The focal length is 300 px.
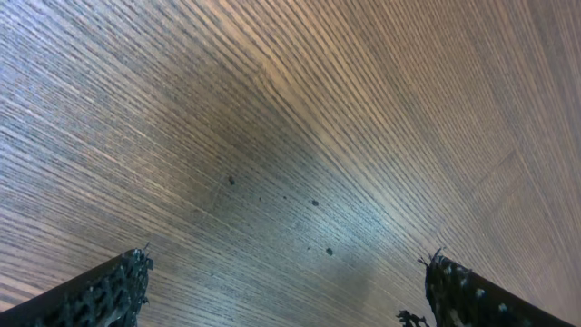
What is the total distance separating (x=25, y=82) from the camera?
0.095 metres

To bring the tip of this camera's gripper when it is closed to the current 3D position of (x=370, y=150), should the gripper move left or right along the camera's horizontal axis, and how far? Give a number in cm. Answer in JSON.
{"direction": "right", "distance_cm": 4.3}

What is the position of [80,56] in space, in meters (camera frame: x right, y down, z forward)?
(-0.071, -0.036, 0.098)

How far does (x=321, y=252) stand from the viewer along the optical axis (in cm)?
17.0

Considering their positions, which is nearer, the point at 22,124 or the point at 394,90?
the point at 22,124

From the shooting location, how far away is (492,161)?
19.9cm

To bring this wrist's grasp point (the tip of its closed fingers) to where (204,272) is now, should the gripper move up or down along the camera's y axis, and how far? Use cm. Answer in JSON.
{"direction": "down", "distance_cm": 2.0}

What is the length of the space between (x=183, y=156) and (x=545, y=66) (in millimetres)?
224

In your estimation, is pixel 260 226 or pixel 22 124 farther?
pixel 260 226

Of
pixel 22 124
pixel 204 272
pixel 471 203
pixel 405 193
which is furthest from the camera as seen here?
pixel 471 203

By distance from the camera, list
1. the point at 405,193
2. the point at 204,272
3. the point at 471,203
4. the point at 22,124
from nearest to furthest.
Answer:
1. the point at 22,124
2. the point at 204,272
3. the point at 405,193
4. the point at 471,203

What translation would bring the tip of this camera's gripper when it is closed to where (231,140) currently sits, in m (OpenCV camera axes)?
(-0.025, -0.044, 0.032)

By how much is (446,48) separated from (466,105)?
0.039 metres

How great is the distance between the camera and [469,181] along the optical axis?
197 millimetres

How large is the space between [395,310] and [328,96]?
171mm

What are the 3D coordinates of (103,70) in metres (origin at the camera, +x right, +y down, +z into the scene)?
(-0.065, -0.033, 0.102)

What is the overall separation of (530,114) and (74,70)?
25.5cm

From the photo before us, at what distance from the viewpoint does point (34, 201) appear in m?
0.108

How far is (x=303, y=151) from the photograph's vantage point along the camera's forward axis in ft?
0.466

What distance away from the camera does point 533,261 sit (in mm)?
273

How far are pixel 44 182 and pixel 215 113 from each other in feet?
0.219

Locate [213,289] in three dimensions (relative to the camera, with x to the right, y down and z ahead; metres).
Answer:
(-0.040, 0.064, 0.151)

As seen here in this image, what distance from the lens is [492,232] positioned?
230 millimetres

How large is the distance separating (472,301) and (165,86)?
11.9cm

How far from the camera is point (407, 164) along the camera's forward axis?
17.0cm

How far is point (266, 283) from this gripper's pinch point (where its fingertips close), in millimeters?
75

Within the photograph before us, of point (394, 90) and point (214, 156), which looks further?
point (394, 90)
